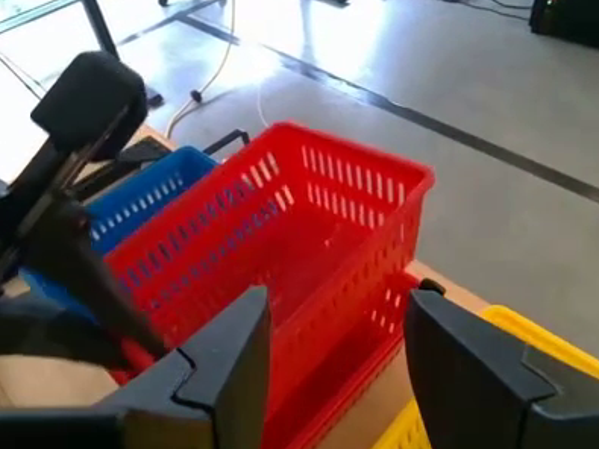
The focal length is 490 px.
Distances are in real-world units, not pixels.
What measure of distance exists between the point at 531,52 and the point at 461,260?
4.569 ft

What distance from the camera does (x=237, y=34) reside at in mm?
2887

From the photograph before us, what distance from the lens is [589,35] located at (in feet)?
7.94

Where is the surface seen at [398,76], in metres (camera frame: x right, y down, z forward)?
(0.474, -0.711, 2.373)

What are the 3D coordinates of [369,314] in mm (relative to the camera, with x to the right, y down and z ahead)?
(46, 60, 330)

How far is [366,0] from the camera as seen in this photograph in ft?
9.84

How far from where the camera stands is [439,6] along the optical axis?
112.06 inches

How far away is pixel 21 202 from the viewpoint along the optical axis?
0.675 feet

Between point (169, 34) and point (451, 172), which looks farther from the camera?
point (169, 34)

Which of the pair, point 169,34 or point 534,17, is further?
point 169,34

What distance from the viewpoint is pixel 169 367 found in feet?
0.22

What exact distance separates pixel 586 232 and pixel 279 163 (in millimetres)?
1565

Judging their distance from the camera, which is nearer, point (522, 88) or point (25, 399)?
point (25, 399)

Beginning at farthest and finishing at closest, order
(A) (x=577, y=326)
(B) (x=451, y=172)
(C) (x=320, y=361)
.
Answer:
1. (B) (x=451, y=172)
2. (A) (x=577, y=326)
3. (C) (x=320, y=361)

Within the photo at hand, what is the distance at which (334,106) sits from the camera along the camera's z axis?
2.26m

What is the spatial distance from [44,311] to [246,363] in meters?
0.20

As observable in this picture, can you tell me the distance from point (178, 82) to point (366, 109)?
1.04 m

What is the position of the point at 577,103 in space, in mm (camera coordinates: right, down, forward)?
(1176, -511, 2089)

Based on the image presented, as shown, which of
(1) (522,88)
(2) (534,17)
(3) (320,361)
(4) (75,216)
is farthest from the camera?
(2) (534,17)

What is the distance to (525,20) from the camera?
263.0 cm

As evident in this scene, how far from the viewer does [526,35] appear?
8.255 feet

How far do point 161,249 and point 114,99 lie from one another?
0.511 feet

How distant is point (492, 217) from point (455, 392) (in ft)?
5.74
